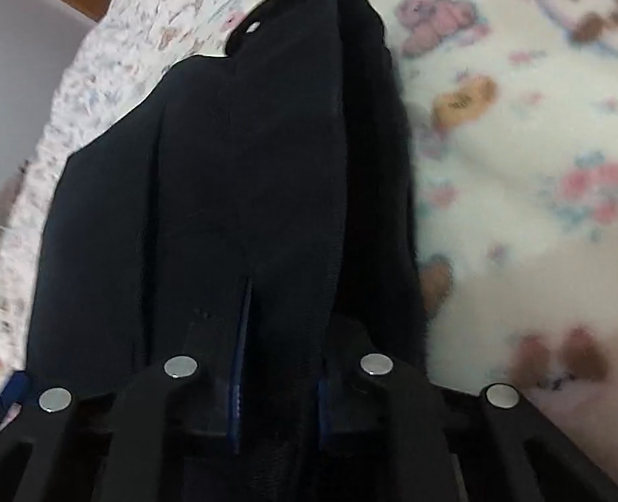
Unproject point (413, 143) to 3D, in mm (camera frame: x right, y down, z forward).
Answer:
(34, -33, 124)

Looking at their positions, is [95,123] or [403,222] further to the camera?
[95,123]

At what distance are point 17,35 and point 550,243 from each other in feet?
11.340

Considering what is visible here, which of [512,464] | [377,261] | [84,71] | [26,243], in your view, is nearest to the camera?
[512,464]

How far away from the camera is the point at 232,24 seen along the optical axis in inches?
10.82

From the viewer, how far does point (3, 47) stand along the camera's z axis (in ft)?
6.923

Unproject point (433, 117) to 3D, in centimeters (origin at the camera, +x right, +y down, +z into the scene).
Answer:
(4.0, -4.1, 12.1)

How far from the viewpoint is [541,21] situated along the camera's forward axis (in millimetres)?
99

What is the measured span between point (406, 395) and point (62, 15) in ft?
12.307

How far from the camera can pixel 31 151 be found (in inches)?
88.46

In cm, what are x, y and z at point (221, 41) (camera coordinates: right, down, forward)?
(-6.6, -15.9, 28.1)

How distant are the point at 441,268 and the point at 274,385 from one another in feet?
0.170

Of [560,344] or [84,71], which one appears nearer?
[560,344]

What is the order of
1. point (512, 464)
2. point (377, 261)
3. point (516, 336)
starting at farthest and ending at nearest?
point (377, 261) → point (516, 336) → point (512, 464)

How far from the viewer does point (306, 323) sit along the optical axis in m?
0.100

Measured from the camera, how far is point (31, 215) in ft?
2.229

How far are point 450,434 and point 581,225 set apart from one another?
5.2 cm

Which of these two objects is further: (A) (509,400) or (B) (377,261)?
(B) (377,261)

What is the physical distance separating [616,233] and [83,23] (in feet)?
12.446

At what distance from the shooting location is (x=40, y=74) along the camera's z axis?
235.8 centimetres

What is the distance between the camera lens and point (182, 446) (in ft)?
0.223

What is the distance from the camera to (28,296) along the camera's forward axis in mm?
554
